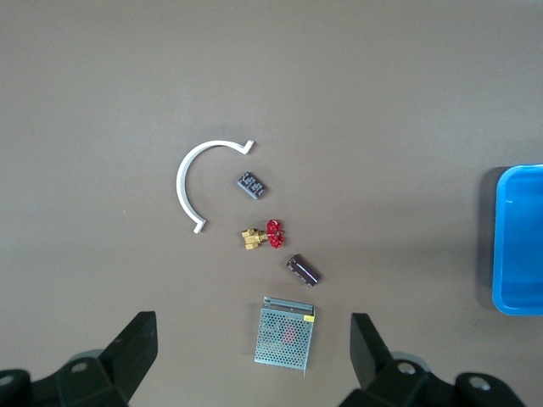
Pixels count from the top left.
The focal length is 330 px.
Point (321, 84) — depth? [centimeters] 58.3
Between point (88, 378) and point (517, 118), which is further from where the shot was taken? point (517, 118)
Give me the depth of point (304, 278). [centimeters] 60.4
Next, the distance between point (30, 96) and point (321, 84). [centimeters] 55.8
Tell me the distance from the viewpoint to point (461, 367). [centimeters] 62.5
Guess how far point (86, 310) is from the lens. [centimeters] 67.8
